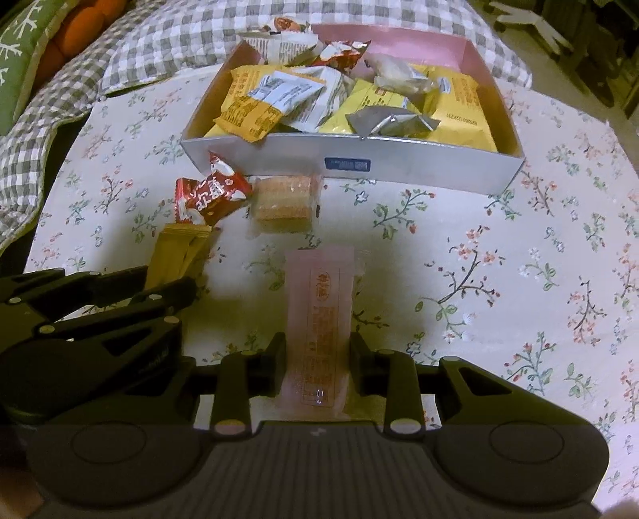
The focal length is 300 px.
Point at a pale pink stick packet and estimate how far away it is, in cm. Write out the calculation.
Pixel: (319, 315)
Endpoints: (285, 329), (350, 334)
Span in pixels = sqrt((350 - 285)^2 + (334 - 329)^2) = 65 px
Physical span: about 2.9 cm
Depth = focal length * physical span / span in pixels = 300 * 2.9 / 65 = 13.4 cm
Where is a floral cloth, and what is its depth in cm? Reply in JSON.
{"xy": [519, 259], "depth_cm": 18.1}
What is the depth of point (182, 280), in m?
0.161
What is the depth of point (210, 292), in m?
0.197
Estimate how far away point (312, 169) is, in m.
0.208
